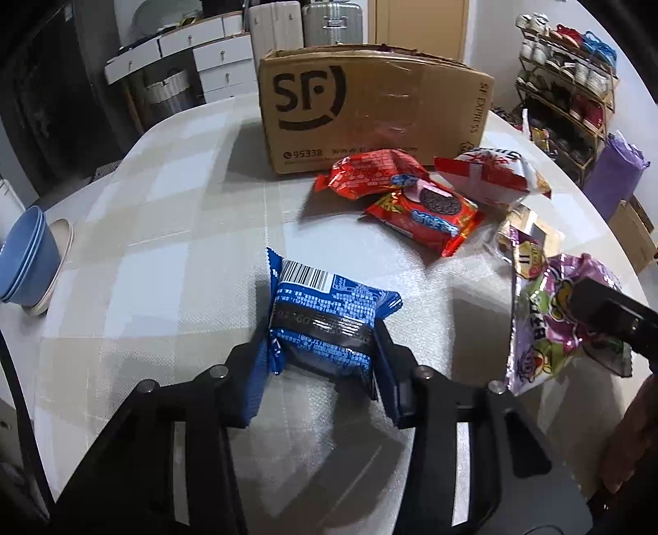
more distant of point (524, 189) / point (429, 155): Point (429, 155).
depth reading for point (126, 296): 6.0 inches.
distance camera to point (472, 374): 4.6 inches.
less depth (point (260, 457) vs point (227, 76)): Point (260, 457).
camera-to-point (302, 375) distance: 4.9 inches.
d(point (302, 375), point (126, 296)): 6.0 inches.
